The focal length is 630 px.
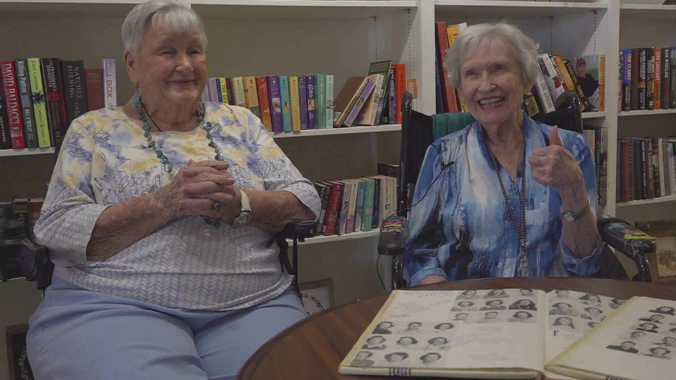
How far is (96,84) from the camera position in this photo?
6.93ft

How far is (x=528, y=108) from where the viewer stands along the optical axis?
2.68 metres

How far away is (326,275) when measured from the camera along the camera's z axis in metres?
2.86

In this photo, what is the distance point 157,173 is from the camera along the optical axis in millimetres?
1651

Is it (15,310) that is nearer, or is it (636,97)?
(15,310)

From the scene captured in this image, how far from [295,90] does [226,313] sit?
1051 millimetres

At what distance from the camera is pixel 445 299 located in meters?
1.10

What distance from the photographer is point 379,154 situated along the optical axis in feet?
9.26

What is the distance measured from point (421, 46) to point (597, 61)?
86cm

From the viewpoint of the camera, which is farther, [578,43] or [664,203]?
[664,203]

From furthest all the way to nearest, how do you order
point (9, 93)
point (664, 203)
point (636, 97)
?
point (664, 203)
point (636, 97)
point (9, 93)

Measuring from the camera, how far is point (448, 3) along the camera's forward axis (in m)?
2.46

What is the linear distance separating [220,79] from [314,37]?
0.61 metres

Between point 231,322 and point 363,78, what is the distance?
1.27 meters

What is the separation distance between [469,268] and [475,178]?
247 millimetres

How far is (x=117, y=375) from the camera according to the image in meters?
1.26

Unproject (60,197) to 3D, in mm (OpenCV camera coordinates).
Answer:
(-698, 18, 1576)

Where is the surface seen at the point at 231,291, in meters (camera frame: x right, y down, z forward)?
(-0.27, 0.25, 1.58)

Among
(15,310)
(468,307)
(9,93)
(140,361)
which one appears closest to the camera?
(468,307)

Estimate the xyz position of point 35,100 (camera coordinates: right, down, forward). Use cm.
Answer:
(-98, -29, 203)

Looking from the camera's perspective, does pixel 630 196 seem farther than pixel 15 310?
Yes

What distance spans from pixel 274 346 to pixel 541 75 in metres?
2.05

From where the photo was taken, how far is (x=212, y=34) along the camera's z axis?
2526 mm
